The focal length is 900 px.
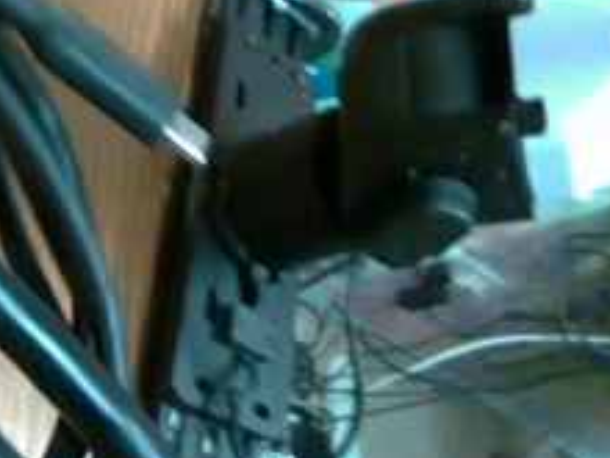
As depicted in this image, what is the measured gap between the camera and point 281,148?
367 mm

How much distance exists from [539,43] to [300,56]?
0.20m

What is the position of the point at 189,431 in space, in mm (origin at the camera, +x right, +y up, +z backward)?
(-46, -80, -357)

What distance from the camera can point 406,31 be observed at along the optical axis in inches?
12.84

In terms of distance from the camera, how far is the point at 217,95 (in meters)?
0.43

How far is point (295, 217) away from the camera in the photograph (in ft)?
1.19

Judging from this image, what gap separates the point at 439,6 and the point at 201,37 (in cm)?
17.2

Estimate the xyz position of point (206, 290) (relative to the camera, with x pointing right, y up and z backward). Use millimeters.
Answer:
(-42, -25, -380)

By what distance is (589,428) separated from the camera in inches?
90.06

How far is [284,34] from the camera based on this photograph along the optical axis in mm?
486

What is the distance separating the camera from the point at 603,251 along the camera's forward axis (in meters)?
1.48

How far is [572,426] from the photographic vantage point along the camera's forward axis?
2.30m

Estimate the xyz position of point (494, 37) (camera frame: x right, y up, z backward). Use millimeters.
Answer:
(66, 67, -319)

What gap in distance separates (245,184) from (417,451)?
1.69 meters

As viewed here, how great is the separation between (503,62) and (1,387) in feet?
0.69

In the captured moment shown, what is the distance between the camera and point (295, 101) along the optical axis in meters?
0.47

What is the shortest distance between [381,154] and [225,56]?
5.86 inches
